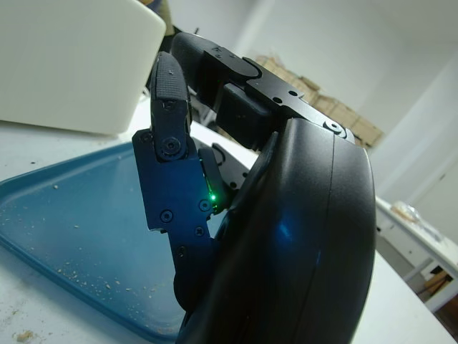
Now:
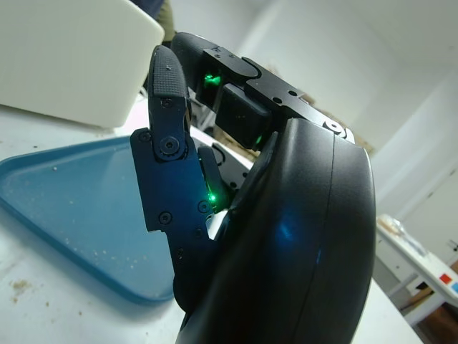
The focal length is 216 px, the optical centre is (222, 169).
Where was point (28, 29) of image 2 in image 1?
[50, 85]
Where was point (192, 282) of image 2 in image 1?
on the gripper
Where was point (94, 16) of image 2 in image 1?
[114, 66]
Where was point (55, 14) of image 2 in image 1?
[76, 69]
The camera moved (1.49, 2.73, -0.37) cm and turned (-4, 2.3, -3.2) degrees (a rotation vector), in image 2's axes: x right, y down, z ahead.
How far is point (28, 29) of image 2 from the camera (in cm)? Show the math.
Match in image 1: (50, 85)
Lens distortion: too large to triangulate
Depth by eye ~ 19.4 cm
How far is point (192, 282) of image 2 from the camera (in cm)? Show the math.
Match in image 1: it moves with the camera, so can't triangulate
Depth by eye ~ 7.2 cm
